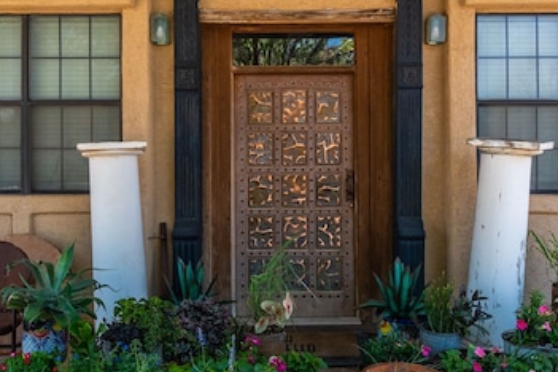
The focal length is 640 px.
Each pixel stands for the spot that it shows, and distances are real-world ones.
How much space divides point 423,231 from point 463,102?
1.09m

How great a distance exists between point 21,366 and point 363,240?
2944 mm

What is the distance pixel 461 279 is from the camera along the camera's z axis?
16.9 feet

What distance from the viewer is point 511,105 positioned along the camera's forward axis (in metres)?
5.24

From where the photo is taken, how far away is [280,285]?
4095 millimetres

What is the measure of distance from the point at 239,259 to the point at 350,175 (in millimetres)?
1221

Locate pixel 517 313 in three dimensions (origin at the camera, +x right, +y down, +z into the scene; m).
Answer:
(1.54, 0.82, 4.11)

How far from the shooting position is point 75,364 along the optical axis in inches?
139

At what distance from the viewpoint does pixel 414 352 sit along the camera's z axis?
3988 millimetres

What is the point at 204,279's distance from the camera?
536cm

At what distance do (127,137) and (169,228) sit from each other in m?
0.82

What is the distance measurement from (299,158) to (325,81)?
704mm

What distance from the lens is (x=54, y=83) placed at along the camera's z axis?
540 centimetres

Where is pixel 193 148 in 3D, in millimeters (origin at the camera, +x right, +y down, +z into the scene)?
(-698, -308, 5223)

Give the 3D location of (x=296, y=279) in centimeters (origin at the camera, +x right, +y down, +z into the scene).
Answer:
(15, 80, 556)

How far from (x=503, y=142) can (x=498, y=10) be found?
1.36 metres

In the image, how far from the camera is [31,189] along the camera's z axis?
539cm

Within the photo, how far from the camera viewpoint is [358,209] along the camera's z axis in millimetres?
5532
